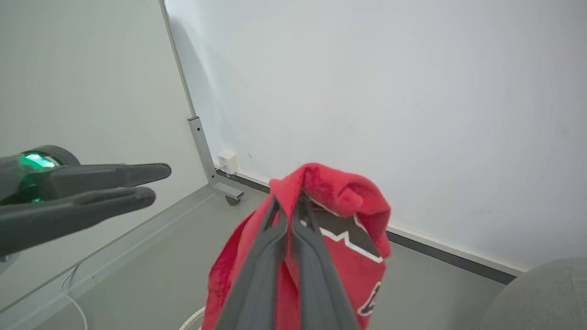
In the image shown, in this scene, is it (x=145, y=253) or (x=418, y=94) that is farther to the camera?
(x=145, y=253)

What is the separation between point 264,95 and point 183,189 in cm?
50.2

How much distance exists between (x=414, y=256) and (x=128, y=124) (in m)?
0.992

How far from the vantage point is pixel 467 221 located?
1.888ft

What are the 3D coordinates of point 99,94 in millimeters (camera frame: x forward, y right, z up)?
(616, -549, 254)

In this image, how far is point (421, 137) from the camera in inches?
21.44

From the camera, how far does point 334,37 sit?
0.552m

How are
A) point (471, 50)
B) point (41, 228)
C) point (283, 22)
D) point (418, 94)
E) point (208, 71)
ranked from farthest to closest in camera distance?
point (208, 71) > point (283, 22) > point (418, 94) > point (471, 50) > point (41, 228)

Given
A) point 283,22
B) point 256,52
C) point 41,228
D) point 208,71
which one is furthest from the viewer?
point 208,71

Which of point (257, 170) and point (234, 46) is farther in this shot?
point (257, 170)

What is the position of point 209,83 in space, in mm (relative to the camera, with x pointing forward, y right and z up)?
(920, -343, 415)

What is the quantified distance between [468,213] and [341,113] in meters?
0.425

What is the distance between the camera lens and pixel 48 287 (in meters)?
0.671

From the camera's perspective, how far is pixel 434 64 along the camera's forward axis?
1.506 ft

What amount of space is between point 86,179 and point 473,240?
785 mm

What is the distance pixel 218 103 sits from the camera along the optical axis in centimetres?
95.6

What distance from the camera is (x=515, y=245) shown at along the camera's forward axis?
52.9cm

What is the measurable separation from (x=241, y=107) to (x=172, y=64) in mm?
268

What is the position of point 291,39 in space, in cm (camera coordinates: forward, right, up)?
(62.0, -0.2, 40.4)

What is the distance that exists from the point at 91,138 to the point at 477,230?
109.9 centimetres

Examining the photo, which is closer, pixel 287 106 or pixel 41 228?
pixel 41 228

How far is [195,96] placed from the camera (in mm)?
1025

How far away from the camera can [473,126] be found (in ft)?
1.541
